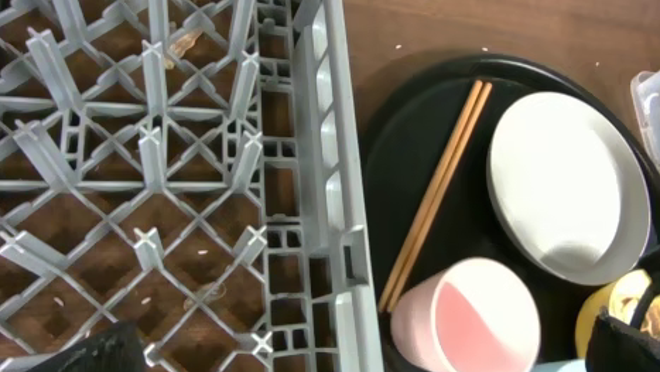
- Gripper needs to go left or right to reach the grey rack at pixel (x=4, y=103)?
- Left.
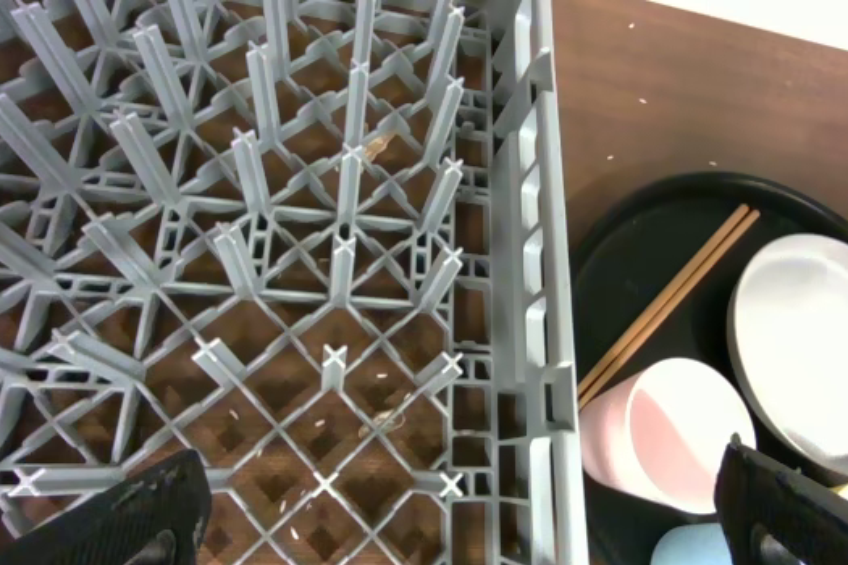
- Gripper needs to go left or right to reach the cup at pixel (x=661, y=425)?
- Right.
